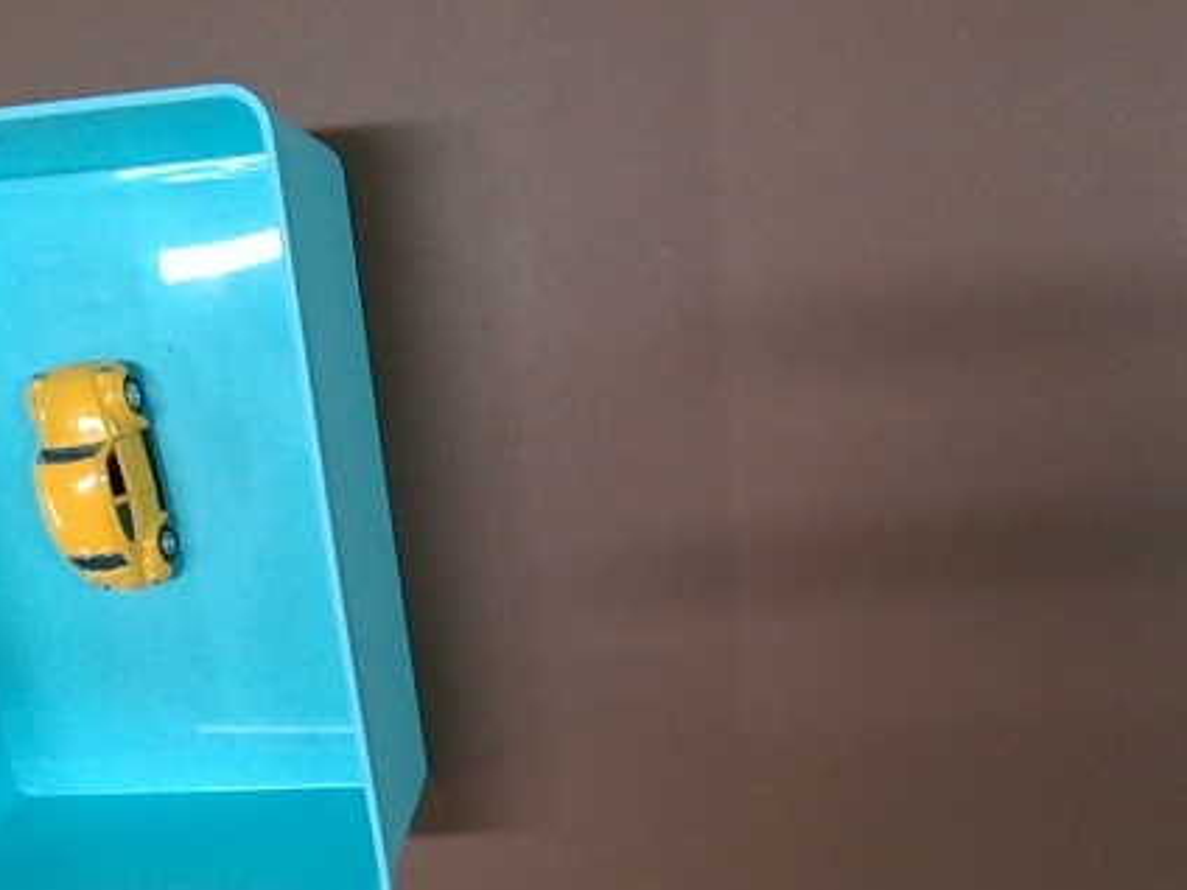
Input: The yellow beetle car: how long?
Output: 103 mm
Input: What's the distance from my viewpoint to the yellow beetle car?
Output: 480 mm
